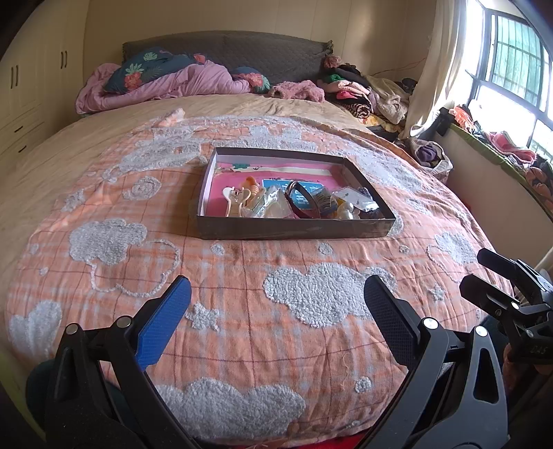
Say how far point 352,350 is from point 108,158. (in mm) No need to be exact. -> 655 mm
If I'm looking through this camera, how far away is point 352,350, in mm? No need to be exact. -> 187 mm
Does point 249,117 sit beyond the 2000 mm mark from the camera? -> no
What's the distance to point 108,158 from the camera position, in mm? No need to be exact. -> 422 mm
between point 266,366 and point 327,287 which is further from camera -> point 327,287
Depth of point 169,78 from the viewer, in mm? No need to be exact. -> 1079 mm
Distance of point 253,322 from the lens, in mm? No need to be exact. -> 201 mm
